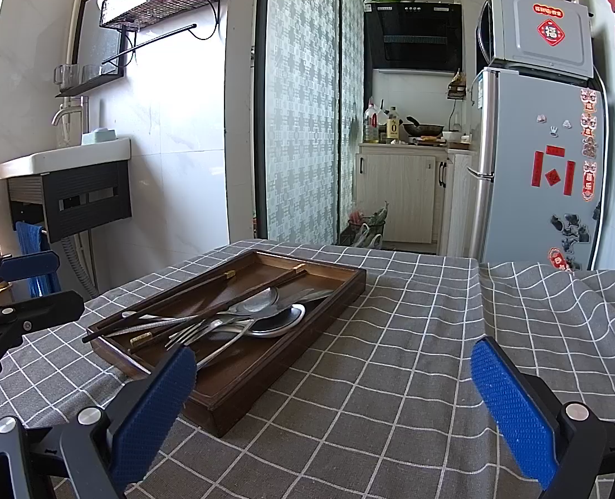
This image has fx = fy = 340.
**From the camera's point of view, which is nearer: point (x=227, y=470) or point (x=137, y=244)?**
point (x=227, y=470)

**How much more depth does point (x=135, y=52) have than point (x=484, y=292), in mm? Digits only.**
444

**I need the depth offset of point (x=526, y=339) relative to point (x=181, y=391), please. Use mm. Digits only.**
200

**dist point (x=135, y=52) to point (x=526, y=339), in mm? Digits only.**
1177

